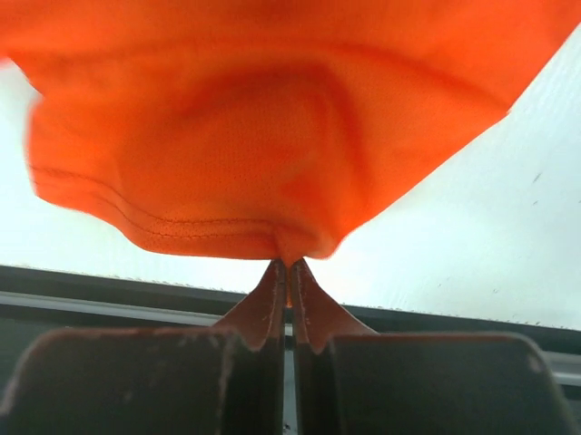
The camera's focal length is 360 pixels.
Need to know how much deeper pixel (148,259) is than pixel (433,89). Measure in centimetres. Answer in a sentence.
My estimate is 4.6 cm.
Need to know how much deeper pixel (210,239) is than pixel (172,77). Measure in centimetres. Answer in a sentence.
My estimate is 2.7 cm.
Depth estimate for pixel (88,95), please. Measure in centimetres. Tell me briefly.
13.0 cm from the camera.
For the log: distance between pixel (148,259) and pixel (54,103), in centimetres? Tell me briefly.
Just about 7.9 cm.
